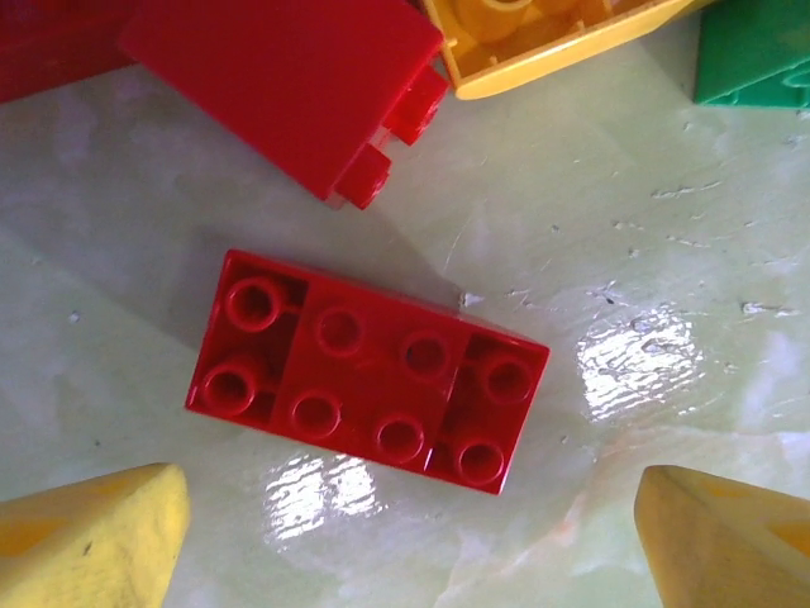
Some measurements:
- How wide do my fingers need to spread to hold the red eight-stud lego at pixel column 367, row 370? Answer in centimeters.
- Something like 3.3 centimeters.
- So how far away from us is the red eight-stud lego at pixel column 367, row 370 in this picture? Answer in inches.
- 3.7 inches or so.
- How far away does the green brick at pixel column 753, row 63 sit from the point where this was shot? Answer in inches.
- About 3.6 inches.
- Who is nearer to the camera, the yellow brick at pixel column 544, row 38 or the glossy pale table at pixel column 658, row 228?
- The yellow brick is nearer the lens.
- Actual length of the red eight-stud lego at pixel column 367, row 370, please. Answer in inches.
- Somewhere around 2.5 inches.
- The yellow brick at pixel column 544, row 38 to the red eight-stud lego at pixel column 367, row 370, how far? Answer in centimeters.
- roughly 6.8 centimeters
